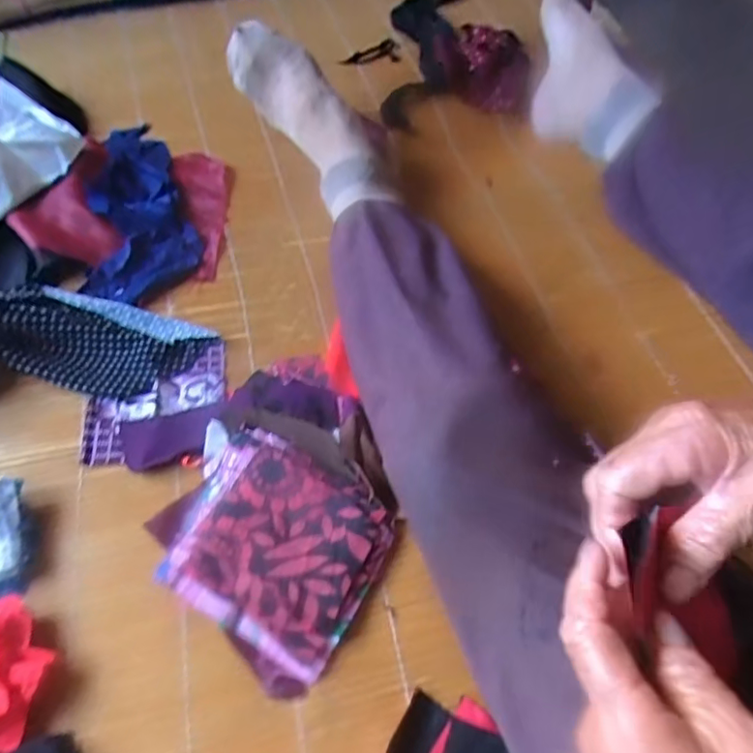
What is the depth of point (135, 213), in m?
0.523
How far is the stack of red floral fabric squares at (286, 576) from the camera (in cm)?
35.9
